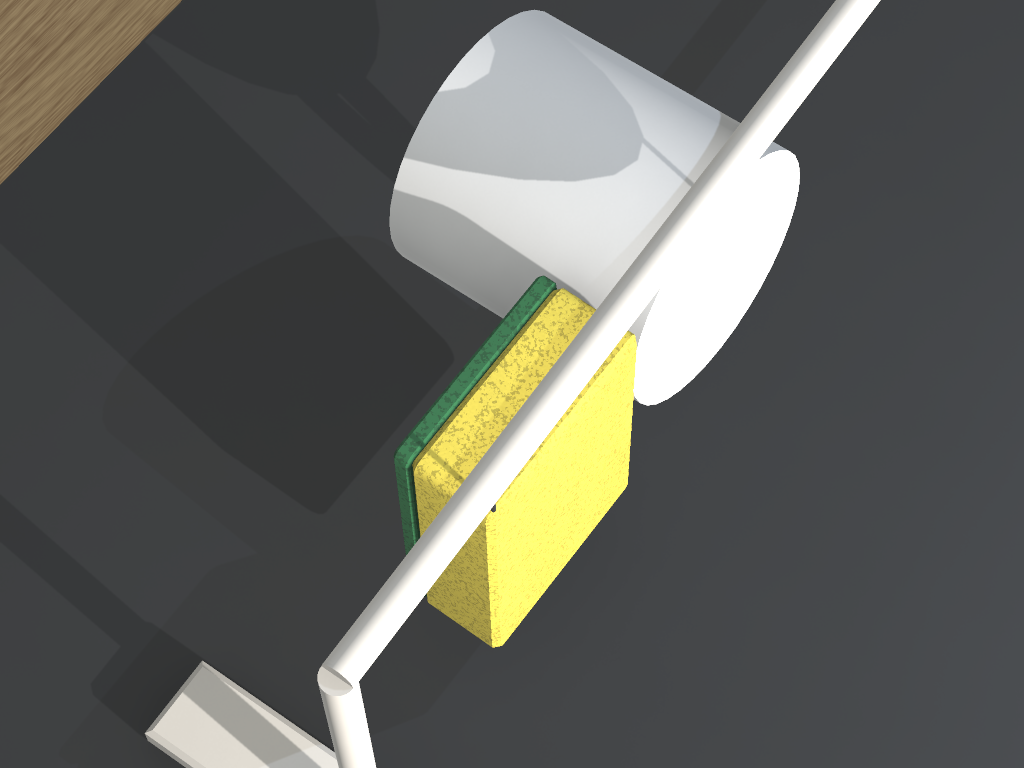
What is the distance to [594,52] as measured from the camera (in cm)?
87.1

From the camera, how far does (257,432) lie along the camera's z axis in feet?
3.193

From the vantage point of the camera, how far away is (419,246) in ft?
2.879

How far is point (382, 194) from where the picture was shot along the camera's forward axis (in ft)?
3.314

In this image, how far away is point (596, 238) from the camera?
837 millimetres

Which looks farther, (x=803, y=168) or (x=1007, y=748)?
(x=803, y=168)

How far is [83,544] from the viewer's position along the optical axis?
37.69 inches

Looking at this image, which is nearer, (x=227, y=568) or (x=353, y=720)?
(x=353, y=720)

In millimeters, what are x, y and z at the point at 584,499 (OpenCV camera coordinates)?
(22, 36, 885)

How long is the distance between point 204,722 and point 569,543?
131 millimetres

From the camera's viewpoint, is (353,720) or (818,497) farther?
(818,497)

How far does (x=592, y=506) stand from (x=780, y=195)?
0.114 m

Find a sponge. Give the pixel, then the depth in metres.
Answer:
(547, 481), 0.832 metres

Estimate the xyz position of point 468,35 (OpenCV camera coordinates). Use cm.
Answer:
(-1.6, -12.6, 103.6)

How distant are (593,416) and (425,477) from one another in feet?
0.184

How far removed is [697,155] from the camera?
2.756ft

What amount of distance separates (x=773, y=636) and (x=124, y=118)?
298 millimetres

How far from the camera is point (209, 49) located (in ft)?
3.397
